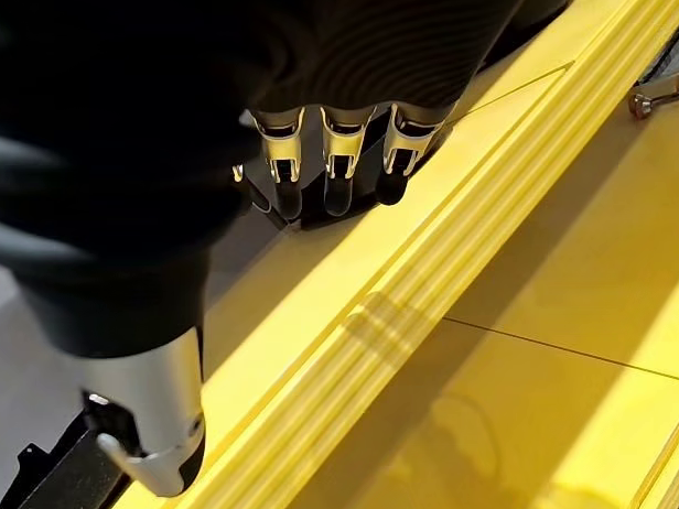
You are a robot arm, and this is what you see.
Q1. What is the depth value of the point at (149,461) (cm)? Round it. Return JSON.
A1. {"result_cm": 7}

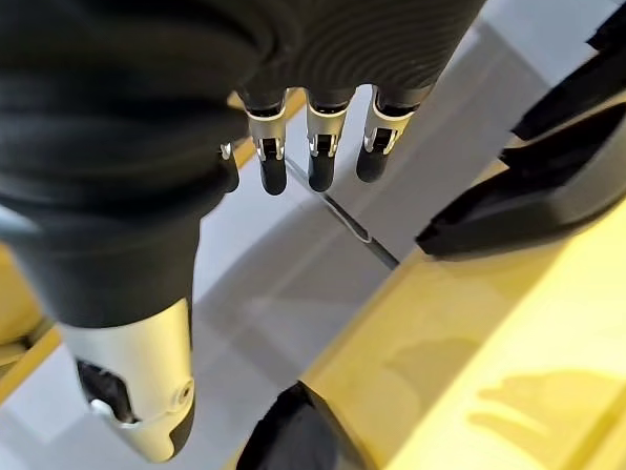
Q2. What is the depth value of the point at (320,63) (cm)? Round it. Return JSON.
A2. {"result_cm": 8}

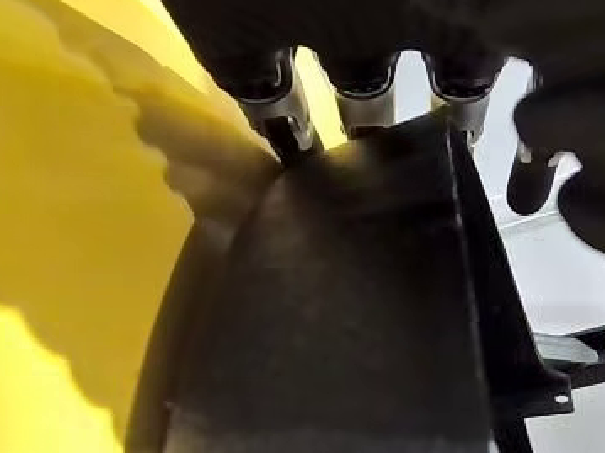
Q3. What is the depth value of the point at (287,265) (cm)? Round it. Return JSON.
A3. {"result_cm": 11}

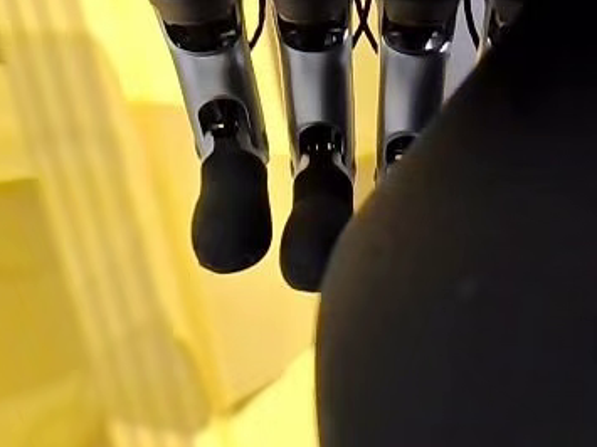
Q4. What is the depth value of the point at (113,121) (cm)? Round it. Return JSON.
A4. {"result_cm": 19}

